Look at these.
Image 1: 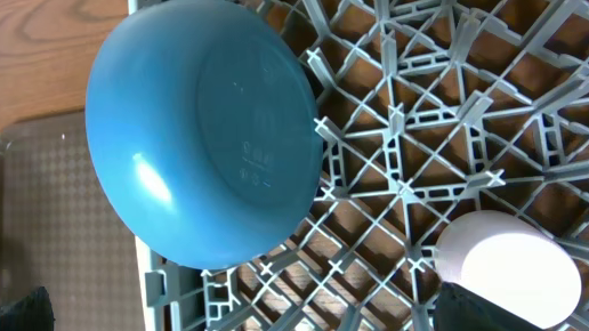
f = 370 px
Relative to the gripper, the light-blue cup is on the left.
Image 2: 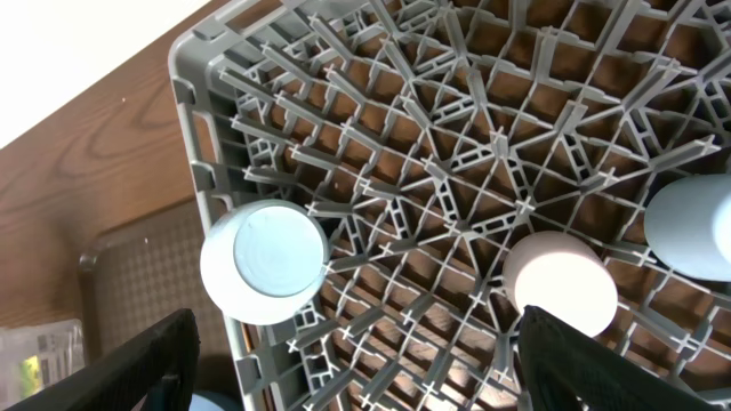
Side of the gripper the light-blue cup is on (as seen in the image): right
